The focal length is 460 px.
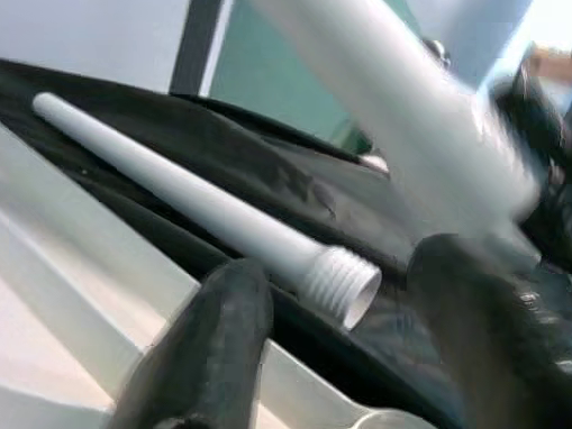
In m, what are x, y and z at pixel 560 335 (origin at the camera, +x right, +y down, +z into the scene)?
(0.037, 0.016, 0.059)

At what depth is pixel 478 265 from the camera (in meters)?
0.079

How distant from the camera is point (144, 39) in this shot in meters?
0.860

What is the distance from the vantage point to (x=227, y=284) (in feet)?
0.266

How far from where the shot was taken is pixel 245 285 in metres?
0.083

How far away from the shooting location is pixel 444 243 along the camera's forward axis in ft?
0.311

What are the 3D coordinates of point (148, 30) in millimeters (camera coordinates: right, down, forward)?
(-254, -342, 858)

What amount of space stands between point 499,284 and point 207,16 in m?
0.872

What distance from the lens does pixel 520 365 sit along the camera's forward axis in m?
0.060

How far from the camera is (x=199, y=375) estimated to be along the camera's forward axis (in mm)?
61

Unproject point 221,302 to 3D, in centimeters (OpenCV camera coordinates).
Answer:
(-1.0, 1.5, 7.6)

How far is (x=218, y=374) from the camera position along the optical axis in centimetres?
6.2

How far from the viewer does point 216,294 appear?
7.8 cm
